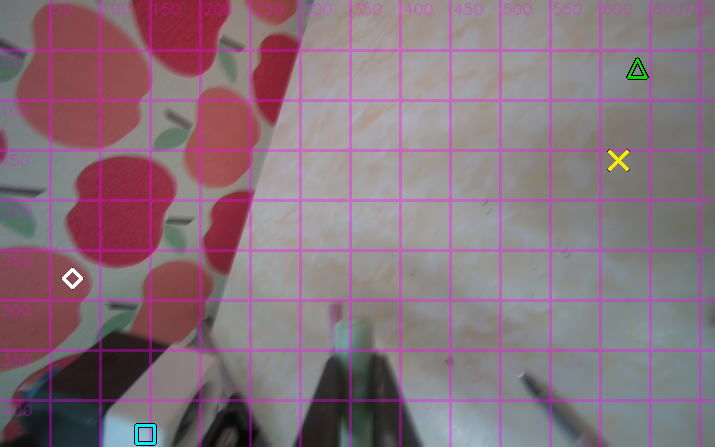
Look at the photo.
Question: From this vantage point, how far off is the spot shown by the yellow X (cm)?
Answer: approx. 19.4 cm

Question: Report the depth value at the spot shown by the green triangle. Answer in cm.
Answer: approx. 19.5 cm

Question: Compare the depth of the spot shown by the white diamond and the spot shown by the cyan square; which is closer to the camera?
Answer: the spot shown by the cyan square

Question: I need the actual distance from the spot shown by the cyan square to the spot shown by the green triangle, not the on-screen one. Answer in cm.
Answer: approx. 33.7 cm

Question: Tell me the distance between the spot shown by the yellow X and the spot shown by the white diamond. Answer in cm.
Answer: approx. 71.4 cm

